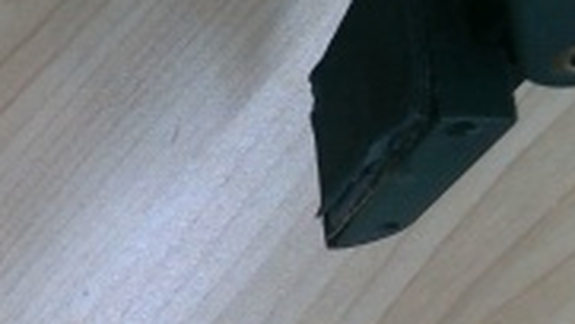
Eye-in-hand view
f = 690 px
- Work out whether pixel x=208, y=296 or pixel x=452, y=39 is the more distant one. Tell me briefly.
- It would be pixel x=208, y=296.
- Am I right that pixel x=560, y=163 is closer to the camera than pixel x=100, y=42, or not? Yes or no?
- no
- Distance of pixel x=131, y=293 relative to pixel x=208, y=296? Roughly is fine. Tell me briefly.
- ~17 mm
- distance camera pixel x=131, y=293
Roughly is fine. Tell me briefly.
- Its depth is about 149 mm.
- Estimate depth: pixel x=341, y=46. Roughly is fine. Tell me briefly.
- Pixel x=341, y=46 sits about 98 mm away.
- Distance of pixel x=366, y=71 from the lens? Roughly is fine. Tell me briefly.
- 89 mm.
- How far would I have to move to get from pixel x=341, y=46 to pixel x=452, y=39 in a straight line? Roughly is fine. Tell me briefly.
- Close to 23 mm.
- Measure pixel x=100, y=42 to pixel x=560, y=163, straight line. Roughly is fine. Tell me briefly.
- 98 mm or so.
